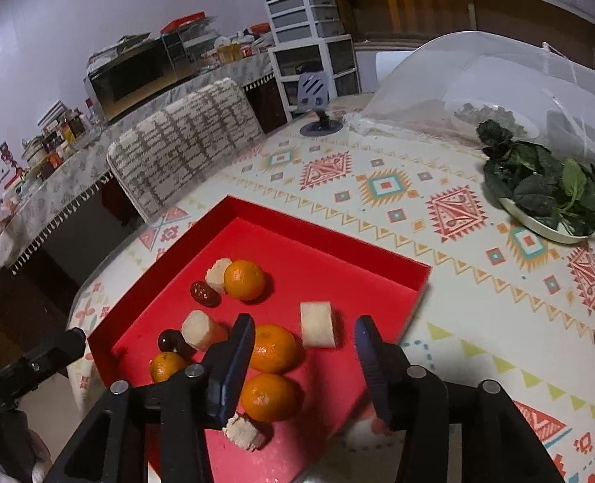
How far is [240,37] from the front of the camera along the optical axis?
120.7 cm

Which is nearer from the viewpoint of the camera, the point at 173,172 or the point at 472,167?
the point at 472,167

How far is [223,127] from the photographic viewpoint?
24.53 inches

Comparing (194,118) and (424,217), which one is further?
(194,118)

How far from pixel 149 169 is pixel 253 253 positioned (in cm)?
42.4

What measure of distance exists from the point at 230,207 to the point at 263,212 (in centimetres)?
5.8

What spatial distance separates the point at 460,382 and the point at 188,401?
172 millimetres

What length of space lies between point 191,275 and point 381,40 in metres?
1.57

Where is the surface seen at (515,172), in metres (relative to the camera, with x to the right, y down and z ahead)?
(0.248, -0.083, 0.215)

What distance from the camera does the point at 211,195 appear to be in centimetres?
38.0

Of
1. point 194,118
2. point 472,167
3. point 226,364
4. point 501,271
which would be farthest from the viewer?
point 194,118

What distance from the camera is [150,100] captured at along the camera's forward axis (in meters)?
0.96

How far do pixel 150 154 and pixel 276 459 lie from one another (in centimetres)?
60.3

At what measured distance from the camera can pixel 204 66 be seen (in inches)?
45.12

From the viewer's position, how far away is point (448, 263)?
207 mm

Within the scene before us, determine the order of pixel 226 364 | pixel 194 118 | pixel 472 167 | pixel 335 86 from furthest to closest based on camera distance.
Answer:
pixel 335 86 > pixel 194 118 > pixel 472 167 > pixel 226 364

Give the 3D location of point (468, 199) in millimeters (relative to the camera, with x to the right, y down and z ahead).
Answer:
(196, -50, 254)

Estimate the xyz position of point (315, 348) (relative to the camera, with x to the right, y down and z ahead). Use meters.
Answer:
(0.013, 0.079, 0.183)

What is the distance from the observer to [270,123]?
1.50 m

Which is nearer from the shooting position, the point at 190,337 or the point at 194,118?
the point at 190,337

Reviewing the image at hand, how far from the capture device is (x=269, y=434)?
14.3 centimetres

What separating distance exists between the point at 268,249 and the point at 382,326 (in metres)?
0.14

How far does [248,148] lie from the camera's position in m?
0.47
